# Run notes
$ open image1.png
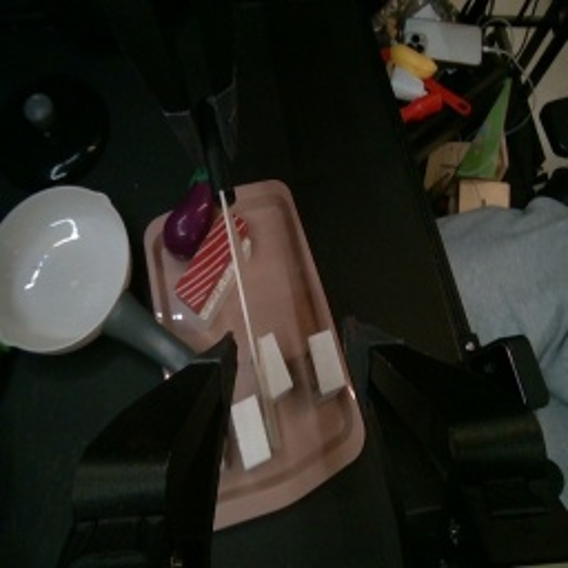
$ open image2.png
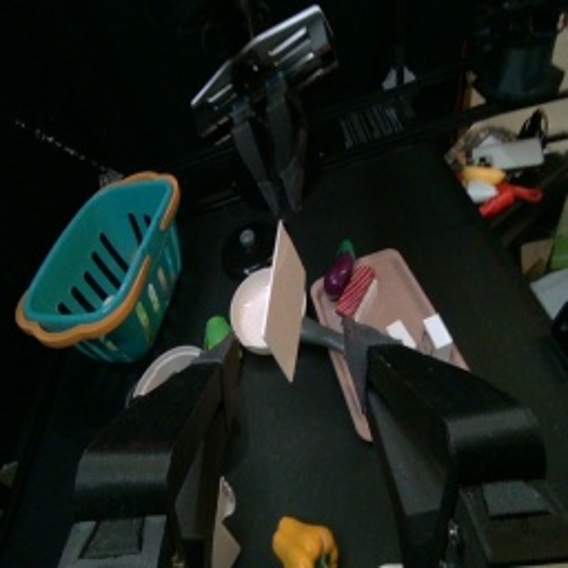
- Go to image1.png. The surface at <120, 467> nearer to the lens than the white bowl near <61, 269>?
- yes
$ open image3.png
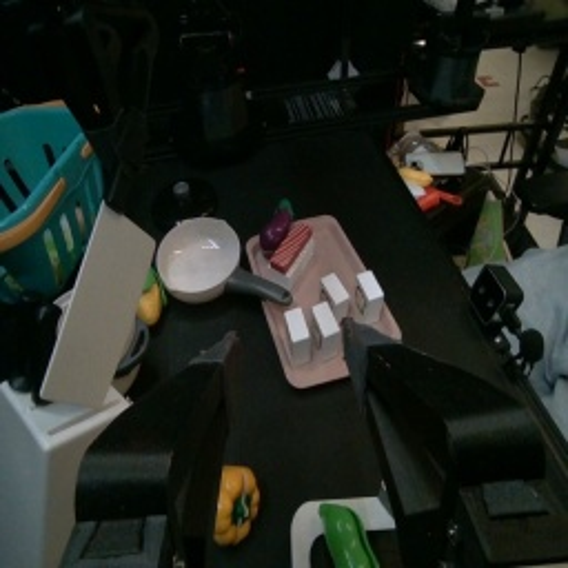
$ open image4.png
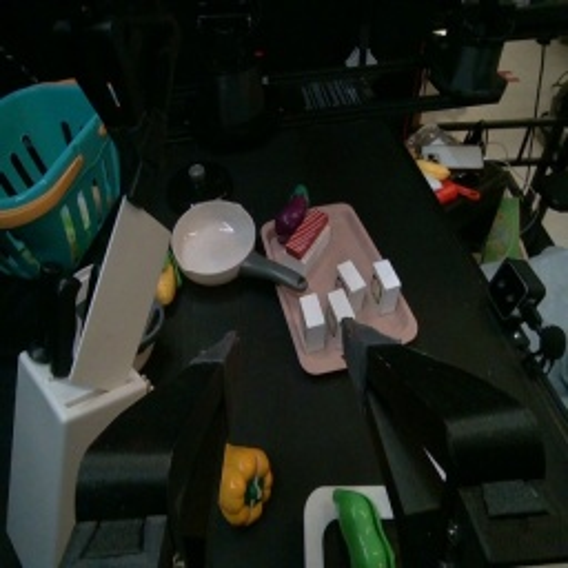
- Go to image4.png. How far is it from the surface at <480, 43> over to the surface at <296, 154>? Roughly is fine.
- 423mm
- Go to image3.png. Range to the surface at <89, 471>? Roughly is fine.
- 70mm
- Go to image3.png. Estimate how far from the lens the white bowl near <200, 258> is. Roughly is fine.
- 523mm
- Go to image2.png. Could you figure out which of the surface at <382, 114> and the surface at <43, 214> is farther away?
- the surface at <382, 114>
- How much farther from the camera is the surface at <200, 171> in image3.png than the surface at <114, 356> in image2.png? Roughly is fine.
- 117mm
